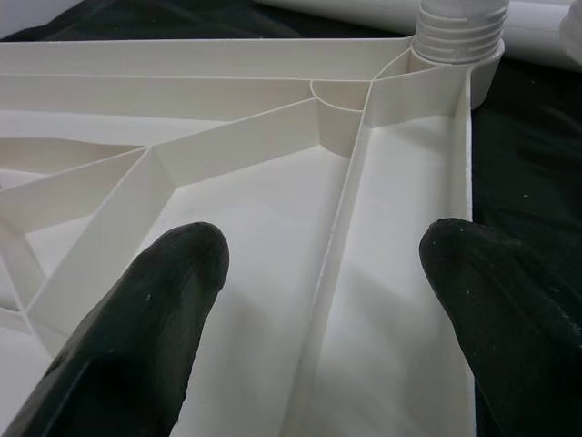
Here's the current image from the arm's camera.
Could you estimate how far the spot at (185,92) is from the camera? ~267 millimeters
Say which is nearer to the lens: the spot at (426,96) or the spot at (280,423). the spot at (280,423)
please estimate depth for the spot at (433,104) ~230 millimeters
please estimate depth for the spot at (456,310) ~86 millimeters
Taking depth into account, what's the distance between the spot at (273,153) and the spot at (433,104)? ~104 millimeters
Straight-line distance, the spot at (456,310) to the spot at (426,96)? ~176 millimeters
